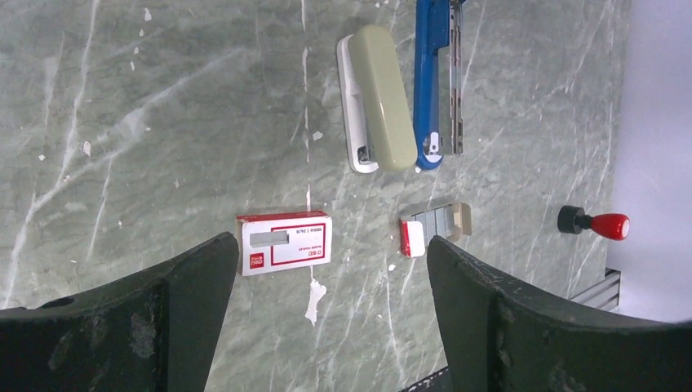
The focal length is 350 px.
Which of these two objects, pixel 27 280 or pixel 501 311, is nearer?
pixel 501 311

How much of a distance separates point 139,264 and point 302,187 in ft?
0.39

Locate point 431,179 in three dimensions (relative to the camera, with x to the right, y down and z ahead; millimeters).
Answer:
(86, -19, 347)

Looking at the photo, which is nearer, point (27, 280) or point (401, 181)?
point (27, 280)

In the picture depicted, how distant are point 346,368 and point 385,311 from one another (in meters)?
0.06

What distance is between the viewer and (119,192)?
20.2 cm

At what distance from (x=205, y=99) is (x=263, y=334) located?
0.565 ft

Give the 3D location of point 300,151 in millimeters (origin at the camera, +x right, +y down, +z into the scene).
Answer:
(-33, -35, 263)

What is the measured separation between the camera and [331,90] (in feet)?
0.89

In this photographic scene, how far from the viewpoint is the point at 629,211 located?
641mm

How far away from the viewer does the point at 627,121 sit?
0.61 metres

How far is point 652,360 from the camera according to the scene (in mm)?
45

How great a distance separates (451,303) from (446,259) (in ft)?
0.05

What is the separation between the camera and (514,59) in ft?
1.32

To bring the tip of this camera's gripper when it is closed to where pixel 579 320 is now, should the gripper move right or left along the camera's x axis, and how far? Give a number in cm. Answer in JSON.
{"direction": "right", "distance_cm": 4.8}

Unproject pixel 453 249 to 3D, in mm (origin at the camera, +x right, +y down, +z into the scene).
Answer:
(37, 17, 120)

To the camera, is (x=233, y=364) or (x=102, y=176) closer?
(x=102, y=176)

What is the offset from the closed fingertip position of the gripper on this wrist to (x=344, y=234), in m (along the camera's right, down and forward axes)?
(0.006, 0.013, 0.145)

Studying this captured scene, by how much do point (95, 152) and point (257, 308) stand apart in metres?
0.14

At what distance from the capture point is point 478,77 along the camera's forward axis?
37.0 centimetres

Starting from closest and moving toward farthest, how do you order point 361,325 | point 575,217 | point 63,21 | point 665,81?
1. point 63,21
2. point 361,325
3. point 575,217
4. point 665,81

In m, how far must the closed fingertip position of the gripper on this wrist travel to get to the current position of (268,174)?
0.12

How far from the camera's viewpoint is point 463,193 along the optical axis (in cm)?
37.6

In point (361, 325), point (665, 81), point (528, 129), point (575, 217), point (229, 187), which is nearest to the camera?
point (229, 187)

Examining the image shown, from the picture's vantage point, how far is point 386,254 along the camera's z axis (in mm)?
323

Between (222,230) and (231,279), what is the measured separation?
10.3cm

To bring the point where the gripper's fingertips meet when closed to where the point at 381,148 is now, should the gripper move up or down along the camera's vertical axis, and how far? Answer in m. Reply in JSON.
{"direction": "up", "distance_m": 0.053}
